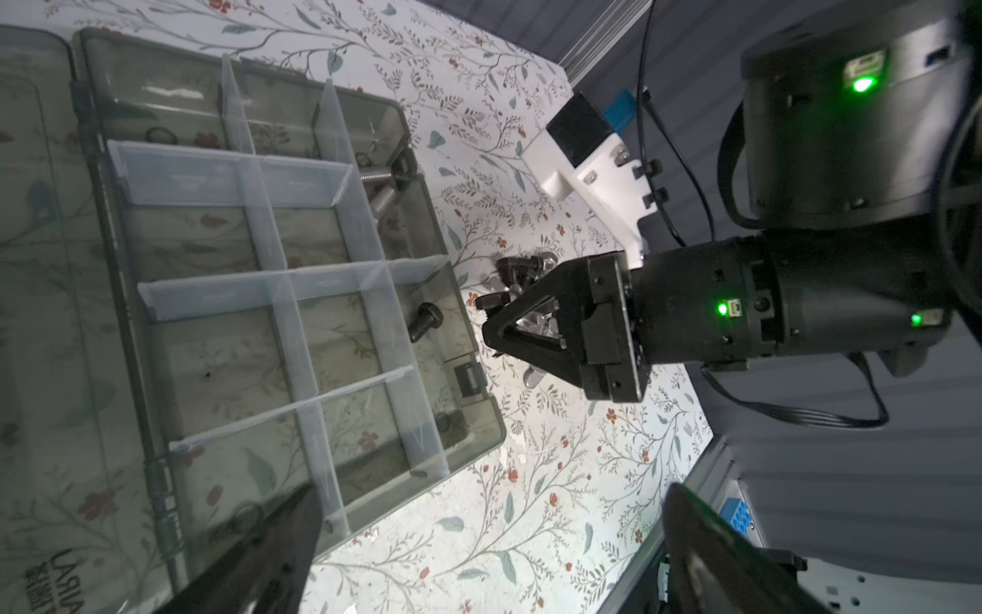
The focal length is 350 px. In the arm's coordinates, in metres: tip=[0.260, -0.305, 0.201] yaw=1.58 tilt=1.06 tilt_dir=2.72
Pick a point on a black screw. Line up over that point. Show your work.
Black screw: at (427, 321)
Spot straight below the gripper: (345, 496)
Gap right in the picture ≈ 0.058 m
Gap up in the picture ≈ 0.125 m
Picture right, in the arm's axes = (cos(yaw), sin(yaw)) = (cos(1.58), sin(1.58)) = (-0.009, 1.000)
Picture up, in the arm's axes = (-sin(yaw), cos(yaw)) = (-1.000, -0.009)
Move = gap right * picture right + gap up * picture up = 0.058 * (-0.009, 1.000) + 0.125 * (-1.000, -0.009) = (-0.126, 0.057) m
New position = tip + move = (0.260, -0.305) + (-0.126, 0.057) = (0.134, -0.248) m
Length of the move = sqrt((-0.126)^2 + 0.057^2) = 0.138 m
Lined up already (within 0.02 m)? 0.138 >= 0.02, so no
